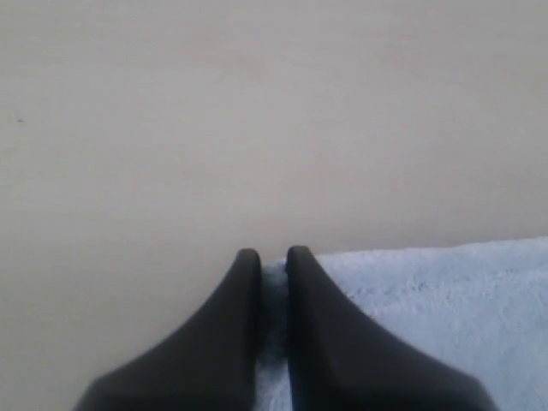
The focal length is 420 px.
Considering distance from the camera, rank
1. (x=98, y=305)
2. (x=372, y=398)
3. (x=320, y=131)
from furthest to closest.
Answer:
1. (x=320, y=131)
2. (x=98, y=305)
3. (x=372, y=398)

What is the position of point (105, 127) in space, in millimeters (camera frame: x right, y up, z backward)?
(-133, 48, -339)

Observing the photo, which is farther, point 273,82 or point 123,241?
point 273,82

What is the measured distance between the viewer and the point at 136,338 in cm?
28.8

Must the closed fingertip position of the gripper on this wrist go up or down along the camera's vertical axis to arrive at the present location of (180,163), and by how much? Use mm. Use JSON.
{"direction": "up", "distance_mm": 50}

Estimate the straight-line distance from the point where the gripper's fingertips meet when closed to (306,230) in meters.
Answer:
0.196

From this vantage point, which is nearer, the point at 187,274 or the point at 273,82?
the point at 187,274

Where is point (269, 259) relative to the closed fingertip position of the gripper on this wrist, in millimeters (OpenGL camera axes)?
(-4, -22, -187)

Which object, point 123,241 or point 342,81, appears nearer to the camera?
point 123,241

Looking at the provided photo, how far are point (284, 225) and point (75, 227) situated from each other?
154 mm

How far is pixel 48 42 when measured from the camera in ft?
1.197

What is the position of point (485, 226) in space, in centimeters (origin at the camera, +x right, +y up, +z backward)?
(16.0, -3.0, -31.9)

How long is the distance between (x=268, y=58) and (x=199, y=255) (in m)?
0.178

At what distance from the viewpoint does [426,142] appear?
1.115ft

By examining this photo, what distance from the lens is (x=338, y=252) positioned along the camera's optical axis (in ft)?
1.014

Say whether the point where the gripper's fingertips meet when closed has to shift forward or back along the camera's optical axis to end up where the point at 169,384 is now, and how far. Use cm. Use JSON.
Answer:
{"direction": "back", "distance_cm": 6.5}

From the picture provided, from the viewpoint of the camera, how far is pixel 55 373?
27.9 cm

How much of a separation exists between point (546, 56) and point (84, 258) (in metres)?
0.415

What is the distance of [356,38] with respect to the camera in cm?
37.4

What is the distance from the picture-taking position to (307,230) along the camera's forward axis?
31.4 centimetres

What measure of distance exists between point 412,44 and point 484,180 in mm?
134

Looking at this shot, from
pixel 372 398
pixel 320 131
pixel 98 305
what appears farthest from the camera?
pixel 320 131

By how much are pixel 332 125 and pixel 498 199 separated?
0.457 feet

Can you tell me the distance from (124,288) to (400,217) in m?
0.207

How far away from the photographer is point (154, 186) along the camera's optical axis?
0.324 meters

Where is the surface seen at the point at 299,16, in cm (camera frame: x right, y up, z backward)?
(2.4, 15.3, -38.1)

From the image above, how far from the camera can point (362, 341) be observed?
0.070 meters
